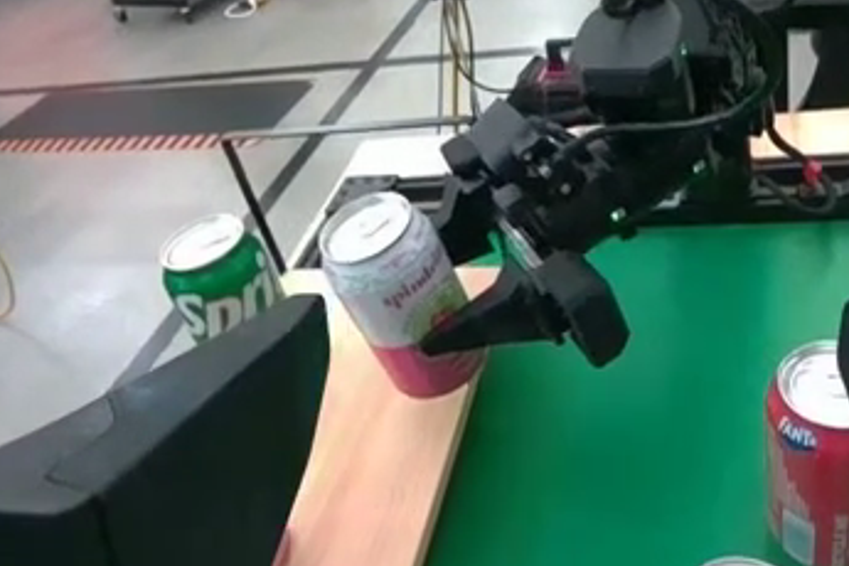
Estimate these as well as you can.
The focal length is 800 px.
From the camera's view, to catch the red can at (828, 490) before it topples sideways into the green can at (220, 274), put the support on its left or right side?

left

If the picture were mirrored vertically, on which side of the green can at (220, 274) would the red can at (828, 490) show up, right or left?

right

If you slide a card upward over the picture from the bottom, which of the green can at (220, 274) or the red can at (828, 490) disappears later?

the green can

